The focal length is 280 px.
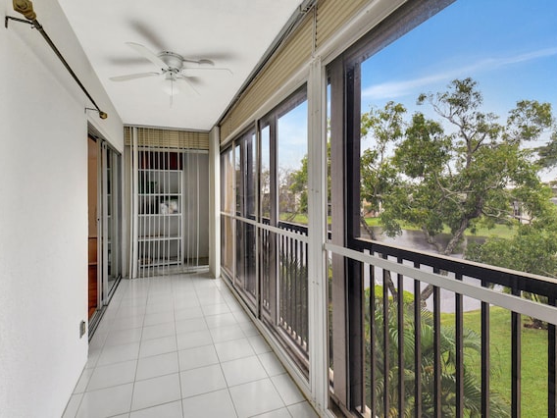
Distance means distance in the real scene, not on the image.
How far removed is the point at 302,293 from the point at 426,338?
113 cm

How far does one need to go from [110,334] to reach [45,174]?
6.31ft

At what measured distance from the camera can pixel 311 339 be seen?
5.96 ft

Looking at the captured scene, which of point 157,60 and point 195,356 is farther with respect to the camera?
point 195,356

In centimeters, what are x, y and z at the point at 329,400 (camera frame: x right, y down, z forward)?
(30, 116, 170)

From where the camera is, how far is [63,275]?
174cm

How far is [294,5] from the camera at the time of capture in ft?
5.62

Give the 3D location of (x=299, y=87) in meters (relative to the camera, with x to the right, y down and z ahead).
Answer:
(0.15, -0.89, 2.04)

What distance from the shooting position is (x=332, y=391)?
68.1 inches

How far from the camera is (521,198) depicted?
86 cm

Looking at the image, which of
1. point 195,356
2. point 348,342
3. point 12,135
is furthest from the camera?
point 195,356

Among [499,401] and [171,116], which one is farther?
[171,116]

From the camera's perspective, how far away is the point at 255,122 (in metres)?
2.92

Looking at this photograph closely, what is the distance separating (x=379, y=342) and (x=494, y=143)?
104cm

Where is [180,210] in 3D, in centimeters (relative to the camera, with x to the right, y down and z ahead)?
(-182, 3, 514)

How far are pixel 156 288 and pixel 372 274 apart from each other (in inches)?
140

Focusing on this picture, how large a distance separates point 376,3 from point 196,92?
199cm

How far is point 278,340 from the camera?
8.12ft

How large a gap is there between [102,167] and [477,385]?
3.69 metres

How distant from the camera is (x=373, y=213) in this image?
1401mm

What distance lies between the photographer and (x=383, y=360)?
1.41m

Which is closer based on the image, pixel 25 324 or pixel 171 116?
pixel 25 324

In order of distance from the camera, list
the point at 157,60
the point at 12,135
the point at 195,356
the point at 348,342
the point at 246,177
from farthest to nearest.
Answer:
the point at 246,177 → the point at 195,356 → the point at 157,60 → the point at 348,342 → the point at 12,135
